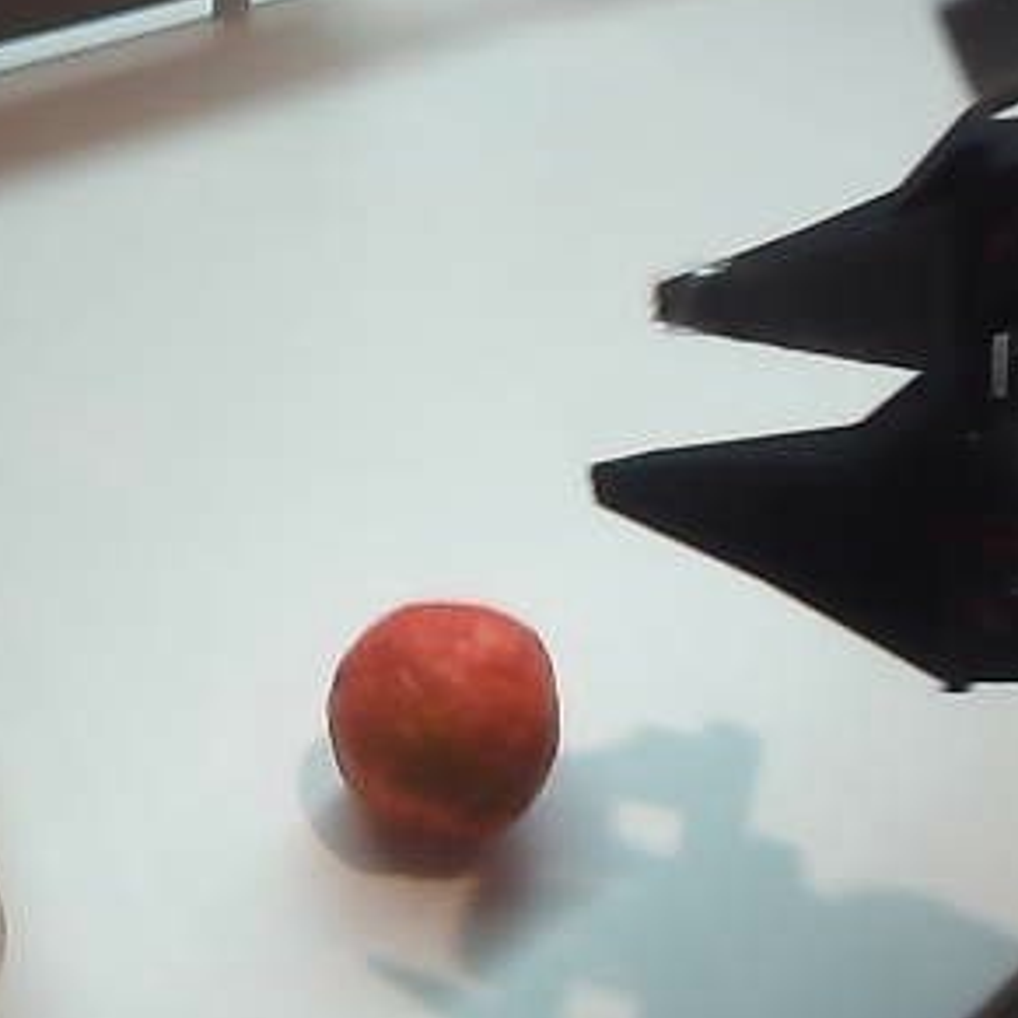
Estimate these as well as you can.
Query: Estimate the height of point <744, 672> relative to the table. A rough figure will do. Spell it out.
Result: Zero centimetres
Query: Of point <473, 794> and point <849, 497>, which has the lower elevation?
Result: Point <473, 794>
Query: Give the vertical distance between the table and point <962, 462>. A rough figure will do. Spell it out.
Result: Twenty-three centimetres
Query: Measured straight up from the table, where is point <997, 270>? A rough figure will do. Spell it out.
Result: Twenty-four centimetres
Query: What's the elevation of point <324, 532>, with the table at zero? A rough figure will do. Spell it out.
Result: Zero centimetres
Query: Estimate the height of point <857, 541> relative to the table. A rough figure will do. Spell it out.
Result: Twenty centimetres
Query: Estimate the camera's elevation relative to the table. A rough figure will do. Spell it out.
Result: Forty centimetres
